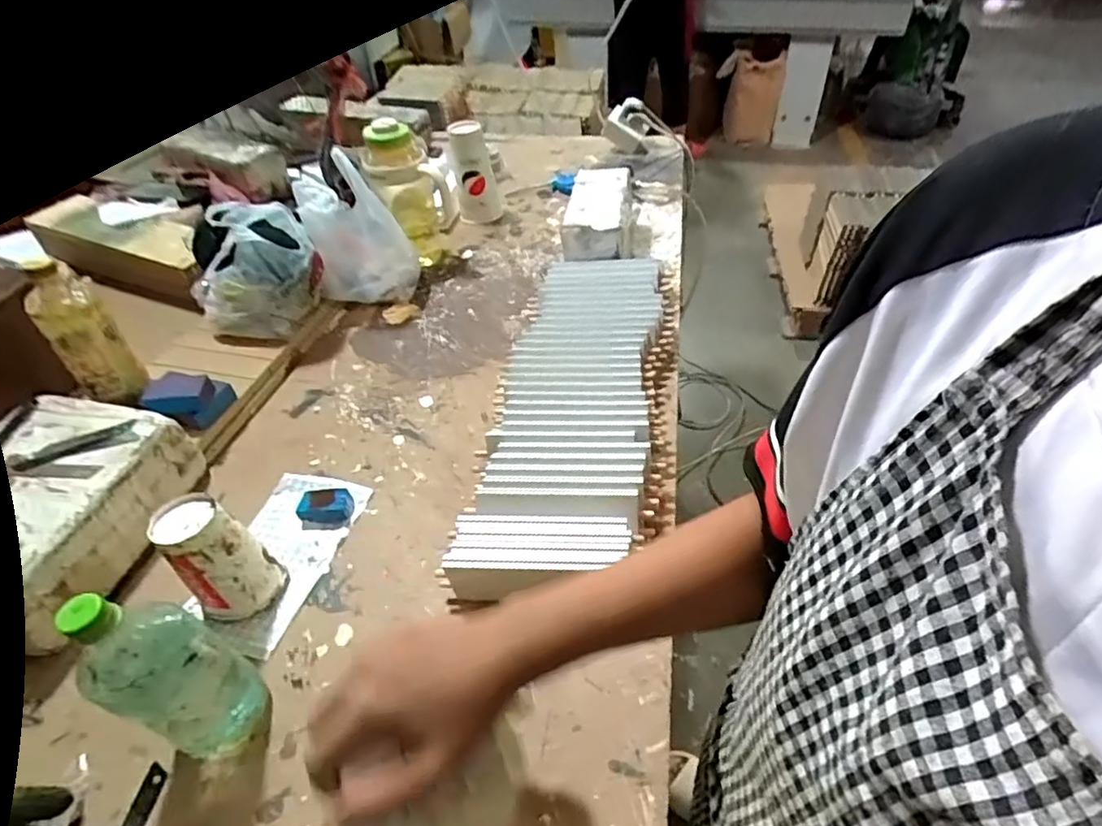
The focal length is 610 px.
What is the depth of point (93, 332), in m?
0.732
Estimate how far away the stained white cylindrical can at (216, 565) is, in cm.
61.9
